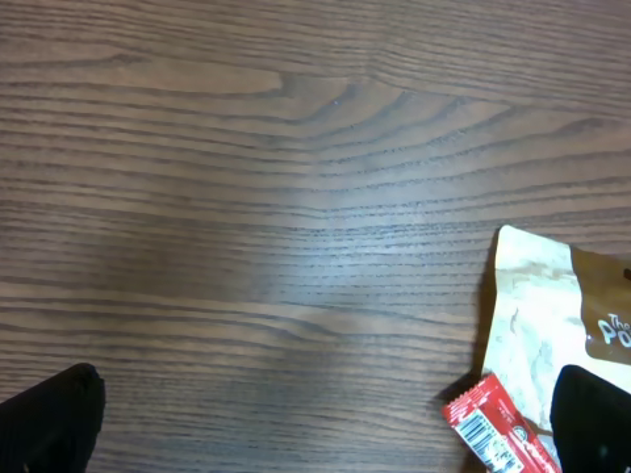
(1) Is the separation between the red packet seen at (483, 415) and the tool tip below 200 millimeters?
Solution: yes
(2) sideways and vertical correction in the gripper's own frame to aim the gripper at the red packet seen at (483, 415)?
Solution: right: 81 millimeters, then down: 101 millimeters
